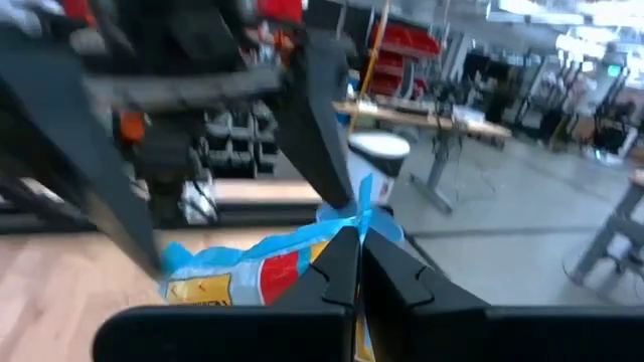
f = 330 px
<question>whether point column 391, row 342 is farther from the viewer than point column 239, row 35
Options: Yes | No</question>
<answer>No</answer>
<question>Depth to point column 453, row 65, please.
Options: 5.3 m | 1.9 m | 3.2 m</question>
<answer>5.3 m</answer>
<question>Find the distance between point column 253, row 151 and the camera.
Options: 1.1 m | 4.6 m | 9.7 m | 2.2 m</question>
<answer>2.2 m</answer>
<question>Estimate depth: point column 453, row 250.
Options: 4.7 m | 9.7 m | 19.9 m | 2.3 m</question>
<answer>2.3 m</answer>
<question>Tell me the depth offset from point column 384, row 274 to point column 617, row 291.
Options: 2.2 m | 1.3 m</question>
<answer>2.2 m</answer>
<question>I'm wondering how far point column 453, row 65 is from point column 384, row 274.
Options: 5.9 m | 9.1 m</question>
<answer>5.9 m</answer>
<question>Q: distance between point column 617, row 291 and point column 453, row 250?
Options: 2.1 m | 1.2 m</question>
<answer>1.2 m</answer>
